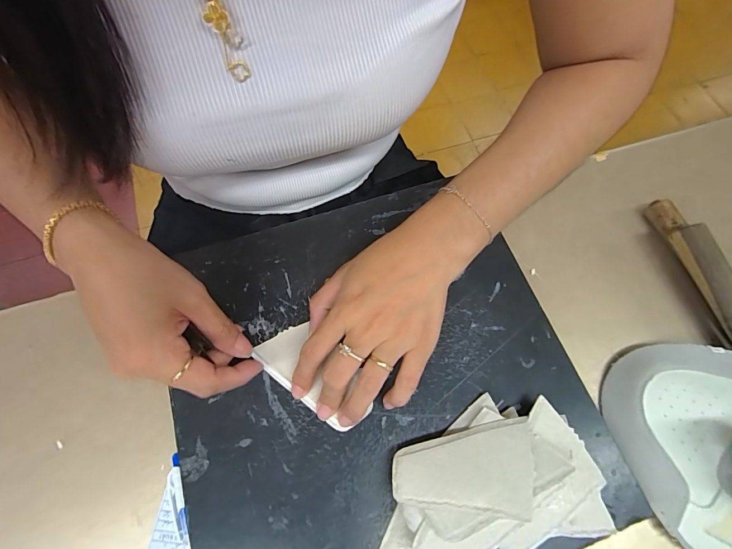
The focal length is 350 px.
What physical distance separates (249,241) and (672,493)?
0.375 metres

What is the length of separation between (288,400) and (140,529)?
137 millimetres

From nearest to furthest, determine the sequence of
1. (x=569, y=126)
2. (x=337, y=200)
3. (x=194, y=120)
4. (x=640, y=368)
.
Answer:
(x=194, y=120)
(x=569, y=126)
(x=640, y=368)
(x=337, y=200)

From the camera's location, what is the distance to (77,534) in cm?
25.3

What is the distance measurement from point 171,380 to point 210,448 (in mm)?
77

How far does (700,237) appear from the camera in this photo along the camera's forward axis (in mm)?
306

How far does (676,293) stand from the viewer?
32.9 centimetres

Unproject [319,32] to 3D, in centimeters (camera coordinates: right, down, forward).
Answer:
(-2.3, -12.2, 17.8)

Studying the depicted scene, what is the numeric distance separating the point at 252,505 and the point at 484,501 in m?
0.154

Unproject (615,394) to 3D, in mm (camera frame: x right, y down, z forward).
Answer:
(199, 96, 282)

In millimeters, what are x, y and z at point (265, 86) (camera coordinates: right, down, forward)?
(-54, -101, 190)

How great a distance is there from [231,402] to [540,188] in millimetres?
278

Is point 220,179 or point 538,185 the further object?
point 220,179

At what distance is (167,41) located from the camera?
0.549 ft

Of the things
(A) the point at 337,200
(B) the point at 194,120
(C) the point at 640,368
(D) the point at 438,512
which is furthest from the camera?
(A) the point at 337,200

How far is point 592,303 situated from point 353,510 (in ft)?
0.868

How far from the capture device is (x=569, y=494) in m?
0.227

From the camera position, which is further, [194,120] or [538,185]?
[538,185]

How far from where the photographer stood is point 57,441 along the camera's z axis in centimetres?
27.5

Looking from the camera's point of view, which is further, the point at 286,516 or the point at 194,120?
the point at 286,516

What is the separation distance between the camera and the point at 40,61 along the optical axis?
0.139 m

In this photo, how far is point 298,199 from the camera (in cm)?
31.7

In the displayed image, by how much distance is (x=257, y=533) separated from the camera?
0.236 metres
